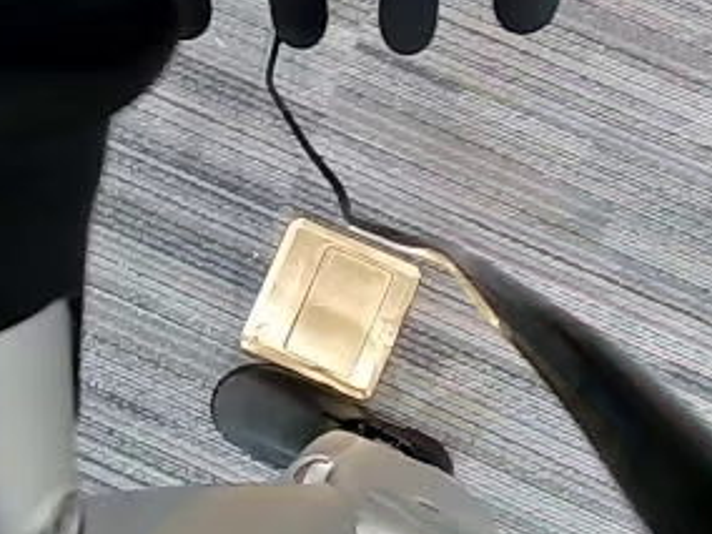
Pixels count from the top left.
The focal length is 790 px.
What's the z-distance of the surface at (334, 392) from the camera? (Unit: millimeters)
597 millimeters
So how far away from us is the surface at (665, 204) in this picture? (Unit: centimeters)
63.2 centimeters
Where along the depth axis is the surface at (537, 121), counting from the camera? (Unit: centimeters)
62.9 centimeters
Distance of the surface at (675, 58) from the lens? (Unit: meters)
0.636 meters
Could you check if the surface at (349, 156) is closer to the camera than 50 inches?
Yes
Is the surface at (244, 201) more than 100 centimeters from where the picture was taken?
No
